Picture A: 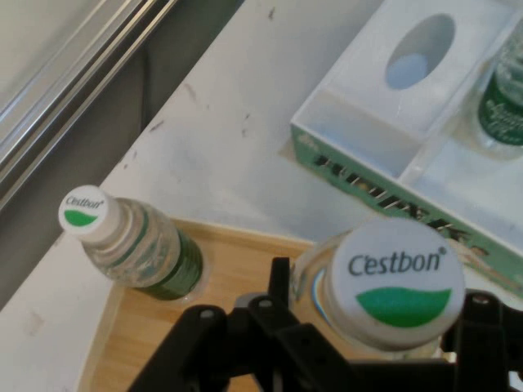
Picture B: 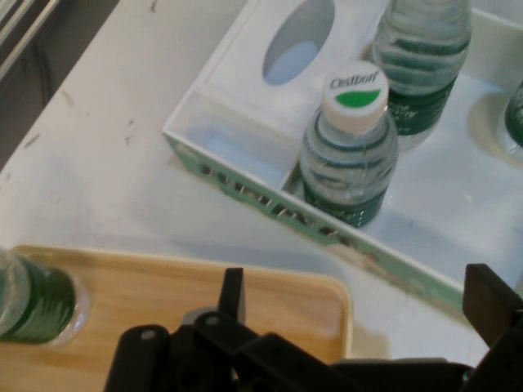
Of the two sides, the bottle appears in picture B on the right.
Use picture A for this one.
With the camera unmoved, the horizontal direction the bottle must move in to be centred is right.
